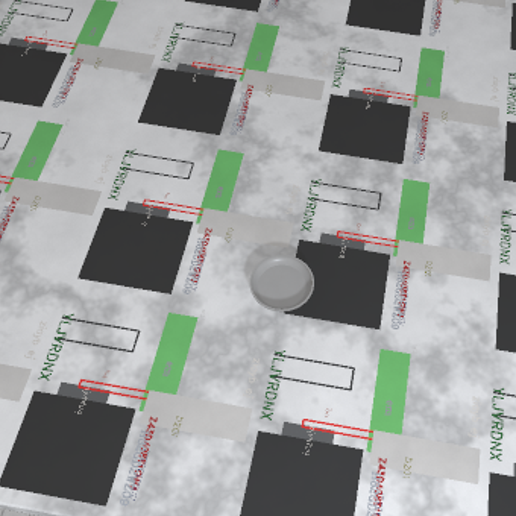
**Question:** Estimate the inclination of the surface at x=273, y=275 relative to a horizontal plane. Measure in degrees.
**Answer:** 1°.

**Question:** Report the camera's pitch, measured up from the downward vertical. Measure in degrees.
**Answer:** 32°.

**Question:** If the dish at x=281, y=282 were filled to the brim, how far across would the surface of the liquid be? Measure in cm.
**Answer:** 6 centimetres.

